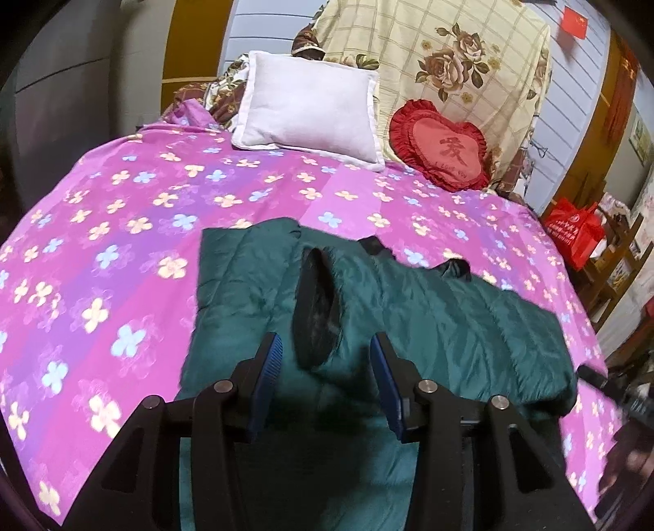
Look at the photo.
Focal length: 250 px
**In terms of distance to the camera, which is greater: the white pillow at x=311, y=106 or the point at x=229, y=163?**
the white pillow at x=311, y=106

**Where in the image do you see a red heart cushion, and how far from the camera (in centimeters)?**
x=442, y=147, 75 centimeters

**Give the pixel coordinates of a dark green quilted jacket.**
x=429, y=311

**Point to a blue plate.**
I don't see the blue plate anywhere in the frame.

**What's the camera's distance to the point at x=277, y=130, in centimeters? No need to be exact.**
approx. 53 centimeters

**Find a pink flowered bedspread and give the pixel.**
x=123, y=229

